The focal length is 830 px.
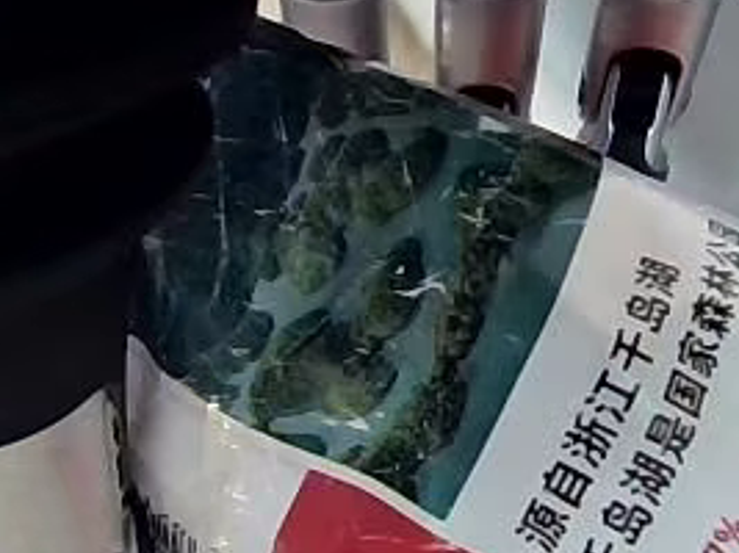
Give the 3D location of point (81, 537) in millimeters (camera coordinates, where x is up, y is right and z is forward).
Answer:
(-23, -25, 71)

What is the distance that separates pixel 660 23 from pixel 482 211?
0.065m

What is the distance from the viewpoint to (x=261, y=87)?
8.7cm

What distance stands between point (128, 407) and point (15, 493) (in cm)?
1.5

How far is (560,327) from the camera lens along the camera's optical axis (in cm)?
7.7

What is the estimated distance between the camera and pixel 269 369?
0.076 metres

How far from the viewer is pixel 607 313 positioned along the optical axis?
7.8 centimetres

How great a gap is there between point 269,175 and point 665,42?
0.256ft

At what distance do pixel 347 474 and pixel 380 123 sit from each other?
1.41 inches

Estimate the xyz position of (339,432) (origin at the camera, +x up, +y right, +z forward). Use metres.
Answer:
(-0.014, -0.003, 0.075)

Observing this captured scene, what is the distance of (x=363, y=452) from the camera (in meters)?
0.074

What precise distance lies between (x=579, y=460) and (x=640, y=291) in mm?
18

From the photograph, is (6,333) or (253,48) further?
(253,48)

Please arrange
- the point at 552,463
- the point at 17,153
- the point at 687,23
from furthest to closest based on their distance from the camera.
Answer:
the point at 687,23 → the point at 552,463 → the point at 17,153

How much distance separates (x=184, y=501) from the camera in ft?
0.259

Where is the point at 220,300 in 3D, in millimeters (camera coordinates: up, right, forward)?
(-2, -14, 78)

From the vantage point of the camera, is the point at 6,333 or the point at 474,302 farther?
the point at 474,302

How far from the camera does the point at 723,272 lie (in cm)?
8.2

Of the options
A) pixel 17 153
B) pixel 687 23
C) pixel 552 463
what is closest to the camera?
pixel 17 153

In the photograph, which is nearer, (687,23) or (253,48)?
(253,48)

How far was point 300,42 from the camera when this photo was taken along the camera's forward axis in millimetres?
92

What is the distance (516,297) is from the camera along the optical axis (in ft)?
0.258
